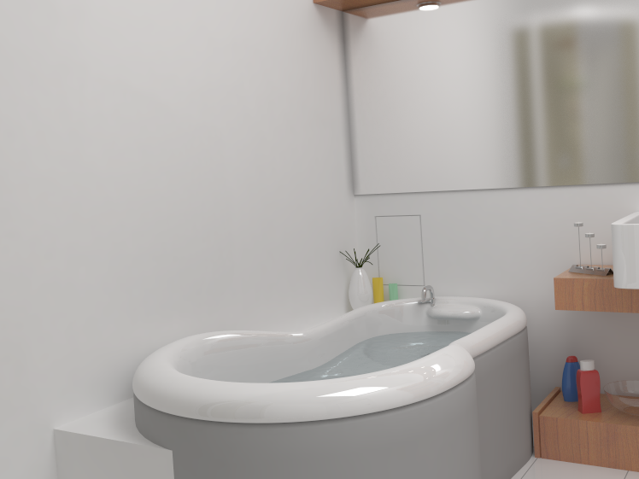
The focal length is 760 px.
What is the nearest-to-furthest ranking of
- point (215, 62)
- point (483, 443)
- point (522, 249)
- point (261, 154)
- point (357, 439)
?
point (357, 439), point (483, 443), point (215, 62), point (261, 154), point (522, 249)

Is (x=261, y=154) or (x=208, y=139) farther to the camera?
(x=261, y=154)

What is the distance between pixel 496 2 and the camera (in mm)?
3205

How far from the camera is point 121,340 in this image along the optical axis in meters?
2.40

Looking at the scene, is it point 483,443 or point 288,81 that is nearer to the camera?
point 483,443

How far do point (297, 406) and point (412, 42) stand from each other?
2.13 m

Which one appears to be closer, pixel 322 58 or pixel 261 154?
pixel 261 154

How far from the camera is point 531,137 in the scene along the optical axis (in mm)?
3195

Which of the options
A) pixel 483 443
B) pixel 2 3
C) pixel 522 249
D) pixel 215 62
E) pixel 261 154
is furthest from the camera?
pixel 522 249

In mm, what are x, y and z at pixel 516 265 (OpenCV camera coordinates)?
(858, 115, 3304)

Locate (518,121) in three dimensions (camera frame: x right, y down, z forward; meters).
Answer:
(0.85, -0.50, 3.22)

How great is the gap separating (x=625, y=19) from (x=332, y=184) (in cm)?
142

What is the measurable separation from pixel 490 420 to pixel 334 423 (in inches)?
40.5

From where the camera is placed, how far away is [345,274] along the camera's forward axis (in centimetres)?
360

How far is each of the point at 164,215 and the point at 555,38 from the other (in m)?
1.76

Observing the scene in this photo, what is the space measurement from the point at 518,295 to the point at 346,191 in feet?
3.04

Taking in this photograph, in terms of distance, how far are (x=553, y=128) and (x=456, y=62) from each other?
525 mm

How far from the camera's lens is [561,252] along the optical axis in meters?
3.19

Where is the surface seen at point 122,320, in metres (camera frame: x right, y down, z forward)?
(-0.62, 0.25, 2.40)

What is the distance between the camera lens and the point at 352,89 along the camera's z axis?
3.62 m

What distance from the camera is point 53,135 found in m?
2.17

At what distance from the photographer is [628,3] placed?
2937 mm

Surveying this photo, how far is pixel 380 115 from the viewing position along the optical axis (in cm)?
355
